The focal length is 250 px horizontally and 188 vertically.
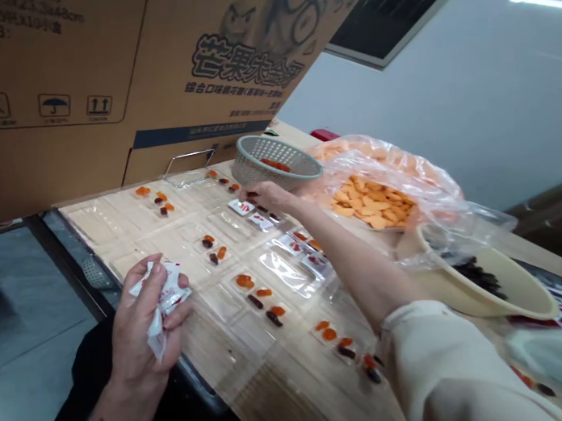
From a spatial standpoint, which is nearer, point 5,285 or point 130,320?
point 130,320

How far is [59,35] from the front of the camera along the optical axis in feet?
0.51

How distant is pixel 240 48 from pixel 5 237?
121.4cm

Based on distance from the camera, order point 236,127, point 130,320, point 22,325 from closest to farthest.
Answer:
point 130,320 < point 236,127 < point 22,325

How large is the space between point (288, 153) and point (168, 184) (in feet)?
1.25

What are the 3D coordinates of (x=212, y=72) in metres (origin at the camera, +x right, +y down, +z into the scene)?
(-0.101, -0.282, 0.352)

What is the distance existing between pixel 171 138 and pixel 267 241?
31.2 cm

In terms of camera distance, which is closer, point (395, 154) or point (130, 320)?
point (130, 320)

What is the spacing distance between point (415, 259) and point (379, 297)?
0.812 ft

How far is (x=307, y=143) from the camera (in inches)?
44.95

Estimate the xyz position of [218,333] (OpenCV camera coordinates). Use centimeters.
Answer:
(-7.9, 20.1, 32.5)

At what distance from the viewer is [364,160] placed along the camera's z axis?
2.198 ft

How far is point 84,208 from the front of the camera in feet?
1.14

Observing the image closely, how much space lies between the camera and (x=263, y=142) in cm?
73.4

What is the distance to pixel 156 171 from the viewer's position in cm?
46.2

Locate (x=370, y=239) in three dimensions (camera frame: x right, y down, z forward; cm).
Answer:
(19.8, 8.8, 70.4)

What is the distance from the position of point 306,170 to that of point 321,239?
1.263 feet

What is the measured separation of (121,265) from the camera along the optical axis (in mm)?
316

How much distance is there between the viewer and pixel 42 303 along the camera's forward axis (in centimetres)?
69.9

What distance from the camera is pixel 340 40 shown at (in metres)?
1.93

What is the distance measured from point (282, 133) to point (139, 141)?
921mm

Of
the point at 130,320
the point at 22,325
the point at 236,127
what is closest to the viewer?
the point at 130,320
